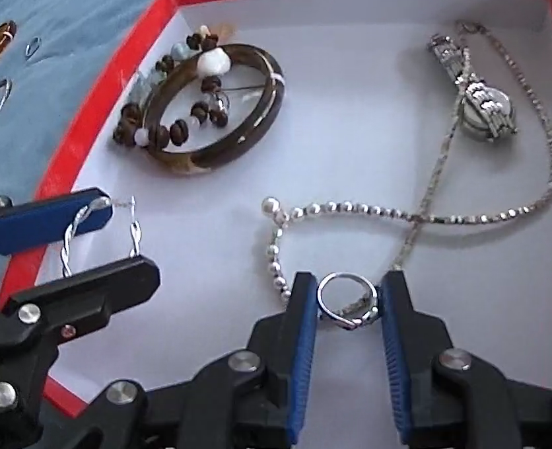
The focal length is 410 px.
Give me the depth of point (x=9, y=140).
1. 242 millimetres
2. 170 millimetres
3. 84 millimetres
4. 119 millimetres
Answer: 1. 242 millimetres
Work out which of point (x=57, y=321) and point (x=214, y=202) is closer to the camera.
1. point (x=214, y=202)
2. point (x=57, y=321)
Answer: 2. point (x=57, y=321)
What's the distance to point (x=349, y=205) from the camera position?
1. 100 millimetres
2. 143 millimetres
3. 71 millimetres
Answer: 2. 143 millimetres
